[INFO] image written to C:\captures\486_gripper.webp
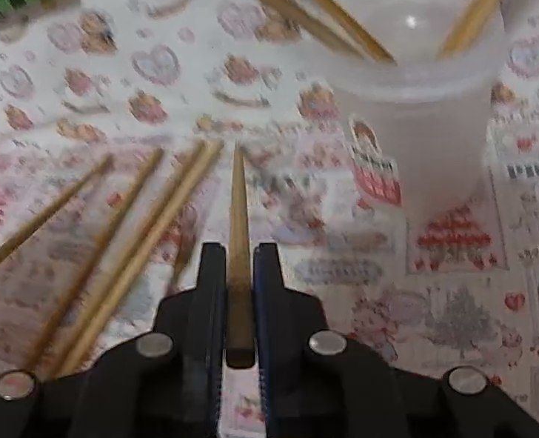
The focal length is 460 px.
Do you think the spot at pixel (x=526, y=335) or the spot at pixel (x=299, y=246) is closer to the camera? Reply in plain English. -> Of the spot at pixel (x=526, y=335) and the spot at pixel (x=299, y=246), the lower depth value goes to the spot at pixel (x=526, y=335).
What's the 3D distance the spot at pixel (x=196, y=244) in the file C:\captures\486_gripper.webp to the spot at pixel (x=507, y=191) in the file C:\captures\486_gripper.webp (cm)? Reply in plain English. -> The vector from the spot at pixel (x=196, y=244) in the file C:\captures\486_gripper.webp to the spot at pixel (x=507, y=191) in the file C:\captures\486_gripper.webp has a length of 18.6 cm.
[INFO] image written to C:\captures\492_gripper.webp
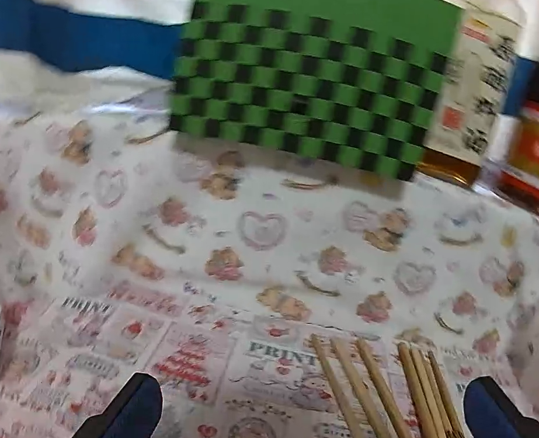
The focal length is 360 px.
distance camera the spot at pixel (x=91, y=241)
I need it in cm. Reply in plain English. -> Relative to the camera, the spot at pixel (x=91, y=241) sits at a depth of 28.5 cm.
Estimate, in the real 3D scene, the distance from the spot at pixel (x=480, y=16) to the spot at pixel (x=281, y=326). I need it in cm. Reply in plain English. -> Between the spot at pixel (x=480, y=16) and the spot at pixel (x=281, y=326), the distance is 31.5 cm.
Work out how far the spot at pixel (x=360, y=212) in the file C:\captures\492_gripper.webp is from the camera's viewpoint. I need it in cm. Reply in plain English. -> The range from the camera to the spot at pixel (x=360, y=212) in the file C:\captures\492_gripper.webp is 26.4 cm.
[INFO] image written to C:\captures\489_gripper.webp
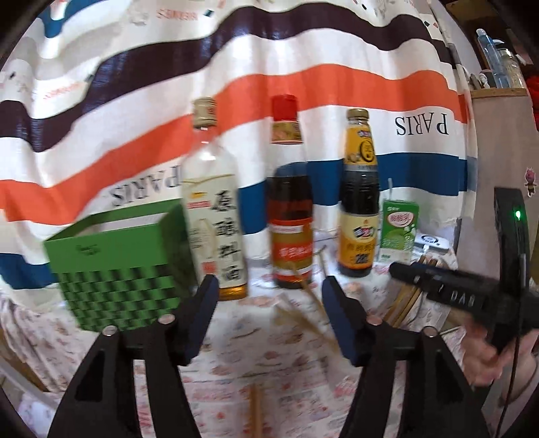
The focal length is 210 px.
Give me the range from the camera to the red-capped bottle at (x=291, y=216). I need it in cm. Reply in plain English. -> The camera is separated from the red-capped bottle at (x=291, y=216) by 25.0 cm.
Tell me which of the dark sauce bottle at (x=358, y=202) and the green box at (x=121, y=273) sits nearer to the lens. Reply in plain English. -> Of the two, the dark sauce bottle at (x=358, y=202) and the green box at (x=121, y=273), the one nearest the camera is the green box.
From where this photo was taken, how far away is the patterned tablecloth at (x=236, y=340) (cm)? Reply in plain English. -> The distance from the camera to the patterned tablecloth at (x=236, y=340) comes out to 24.6 cm.
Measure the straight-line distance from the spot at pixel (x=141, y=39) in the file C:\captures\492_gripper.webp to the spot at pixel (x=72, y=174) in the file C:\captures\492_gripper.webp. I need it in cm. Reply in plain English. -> Going straight from the spot at pixel (x=141, y=39) in the file C:\captures\492_gripper.webp to the spot at pixel (x=72, y=174) in the file C:\captures\492_gripper.webp covers 13.0 cm.
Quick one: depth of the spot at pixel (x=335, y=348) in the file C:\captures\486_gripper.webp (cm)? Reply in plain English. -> Measured from the camera, the spot at pixel (x=335, y=348) in the file C:\captures\486_gripper.webp is 8.0 cm away.
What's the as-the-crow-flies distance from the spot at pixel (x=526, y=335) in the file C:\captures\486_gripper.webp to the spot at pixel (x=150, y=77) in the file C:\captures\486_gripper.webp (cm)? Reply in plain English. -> The estimated distance from the spot at pixel (x=150, y=77) in the file C:\captures\486_gripper.webp to the spot at pixel (x=526, y=335) in the file C:\captures\486_gripper.webp is 29.1 cm.
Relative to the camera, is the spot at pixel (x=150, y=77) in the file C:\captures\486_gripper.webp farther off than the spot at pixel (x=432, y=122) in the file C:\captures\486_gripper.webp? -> yes
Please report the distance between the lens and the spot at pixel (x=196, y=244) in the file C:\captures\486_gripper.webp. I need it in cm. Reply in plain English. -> The spot at pixel (x=196, y=244) in the file C:\captures\486_gripper.webp has a depth from the camera of 26.9 cm.
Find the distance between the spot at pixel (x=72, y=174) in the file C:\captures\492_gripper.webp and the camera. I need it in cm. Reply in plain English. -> The spot at pixel (x=72, y=174) in the file C:\captures\492_gripper.webp has a depth from the camera of 27.6 cm.
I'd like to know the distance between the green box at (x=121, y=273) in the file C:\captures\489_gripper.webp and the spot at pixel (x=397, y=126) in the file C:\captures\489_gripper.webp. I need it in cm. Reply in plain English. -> The real-world distance between the green box at (x=121, y=273) in the file C:\captures\489_gripper.webp and the spot at pixel (x=397, y=126) in the file C:\captures\489_gripper.webp is approximately 45.6 cm.
